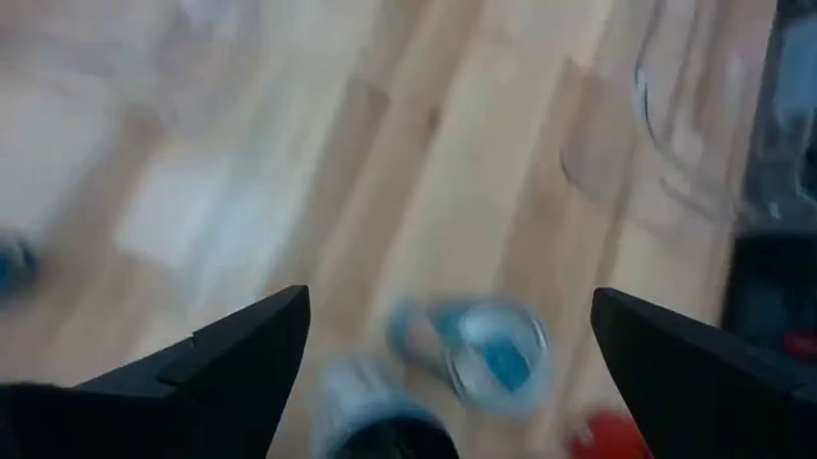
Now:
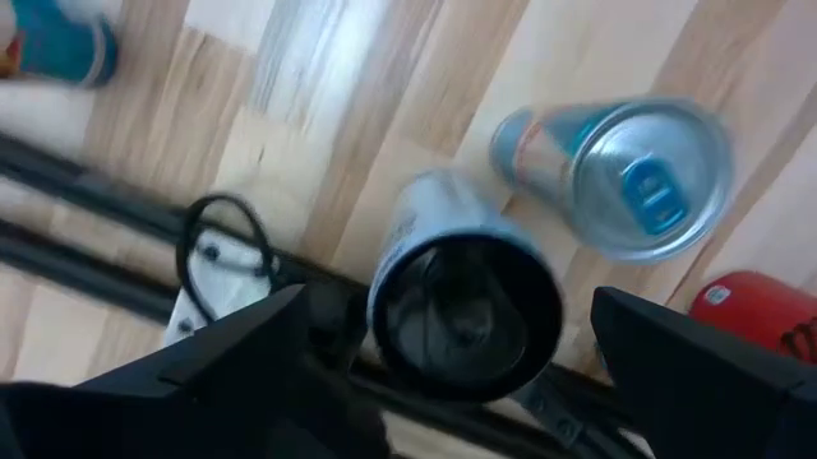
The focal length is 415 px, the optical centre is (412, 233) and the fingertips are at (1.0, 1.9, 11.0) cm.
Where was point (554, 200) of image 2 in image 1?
[442, 375]
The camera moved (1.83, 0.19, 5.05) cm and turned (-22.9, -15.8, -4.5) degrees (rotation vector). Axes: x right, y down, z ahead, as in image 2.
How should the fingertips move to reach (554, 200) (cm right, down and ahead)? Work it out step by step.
Match in image 1: (442, 375)
Lens distortion: small
Without the rotation = (442, 375) rotated by (22.9, 15.8, 4.5) degrees = (554, 213)
Disparity in y = 213 - 200 = 13 px
Pixels from centre = 213 - 233 = -20 px
Depth = (focal length * move down - pixels from centre * move ahead) / disparity = (415 * 0.19 - (-20) * 5.05) / 13 = (78.85 - (-101)) / 13 = 179.85 / 13 = 13.8 cm
Right of the camera = (x - centre x) * depth / focal length = (554 - 412) * 13.8 / 415 = 4.7 cm
Down from the camera = (y - centre y) * depth / focal length = (200 - 233) * 13.8 / 415 = -1.1 cm
From the fingertips = (right, down, depth) - fingertips = (4.7, -1.1, 13.8) - (1.0, 1.9, 11.0) = (3.7, -3.0, 2.8) cm
Would closing now pinch that exact spot? no
